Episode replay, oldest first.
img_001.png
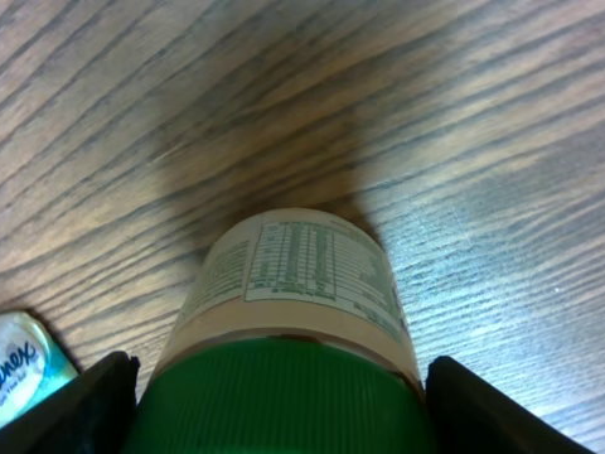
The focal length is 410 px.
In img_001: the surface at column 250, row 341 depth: 76 millimetres
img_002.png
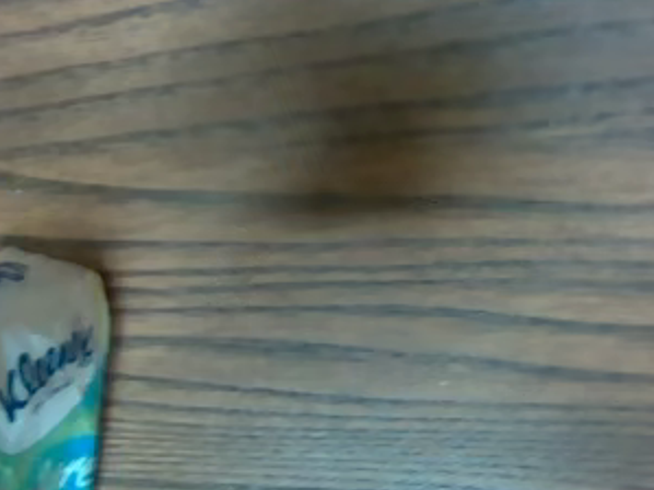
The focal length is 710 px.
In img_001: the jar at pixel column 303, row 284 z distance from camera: 92 millimetres
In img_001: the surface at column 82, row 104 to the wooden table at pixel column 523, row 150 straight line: 133 millimetres
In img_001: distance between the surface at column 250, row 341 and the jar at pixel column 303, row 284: 20 millimetres
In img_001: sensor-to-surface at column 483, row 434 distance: 69 millimetres
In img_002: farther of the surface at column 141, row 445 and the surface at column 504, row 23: the surface at column 141, row 445
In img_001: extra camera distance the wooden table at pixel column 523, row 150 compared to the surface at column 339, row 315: 37 millimetres
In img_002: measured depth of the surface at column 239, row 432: 150 millimetres
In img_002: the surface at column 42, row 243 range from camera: 145 millimetres
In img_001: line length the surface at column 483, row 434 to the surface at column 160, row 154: 111 millimetres
